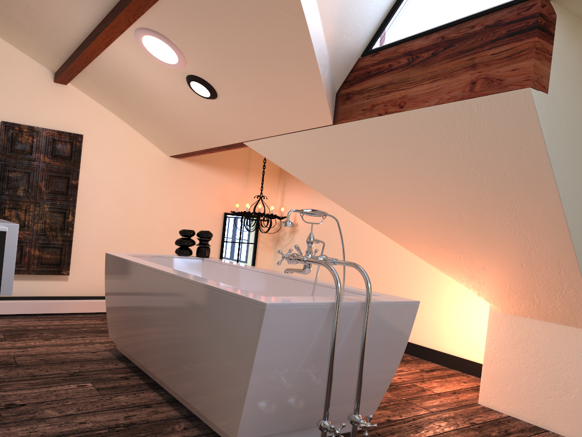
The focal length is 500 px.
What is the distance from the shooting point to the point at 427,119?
2437mm

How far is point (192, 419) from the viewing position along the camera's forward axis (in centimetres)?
237

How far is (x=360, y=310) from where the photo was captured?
6.63 feet

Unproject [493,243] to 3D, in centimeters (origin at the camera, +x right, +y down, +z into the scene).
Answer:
(104, 2, 259)

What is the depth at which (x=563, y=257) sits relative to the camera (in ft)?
7.63

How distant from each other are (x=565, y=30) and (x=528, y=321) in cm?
146

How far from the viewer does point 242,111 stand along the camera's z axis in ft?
11.2

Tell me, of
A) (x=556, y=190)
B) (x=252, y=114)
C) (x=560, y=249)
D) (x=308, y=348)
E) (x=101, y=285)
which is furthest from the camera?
(x=101, y=285)

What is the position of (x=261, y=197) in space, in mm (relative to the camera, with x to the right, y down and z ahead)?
(-309, -431, 5310)

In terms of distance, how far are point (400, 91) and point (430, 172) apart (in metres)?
0.44

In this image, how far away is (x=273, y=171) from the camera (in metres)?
5.81

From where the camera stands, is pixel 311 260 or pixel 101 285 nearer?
pixel 311 260

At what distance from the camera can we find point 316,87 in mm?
2732

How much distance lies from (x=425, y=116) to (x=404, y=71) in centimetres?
29

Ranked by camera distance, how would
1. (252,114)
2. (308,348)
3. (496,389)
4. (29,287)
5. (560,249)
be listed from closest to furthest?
(308,348) → (560,249) → (496,389) → (252,114) → (29,287)

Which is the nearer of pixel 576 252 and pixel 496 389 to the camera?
pixel 576 252

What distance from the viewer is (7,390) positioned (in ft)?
8.24

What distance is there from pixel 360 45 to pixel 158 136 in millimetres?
2535

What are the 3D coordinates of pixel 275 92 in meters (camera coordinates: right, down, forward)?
(-0.09, -0.86, 2.98)

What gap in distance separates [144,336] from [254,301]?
1212 mm

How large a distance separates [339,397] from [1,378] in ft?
5.98

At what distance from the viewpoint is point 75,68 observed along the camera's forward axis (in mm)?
3976
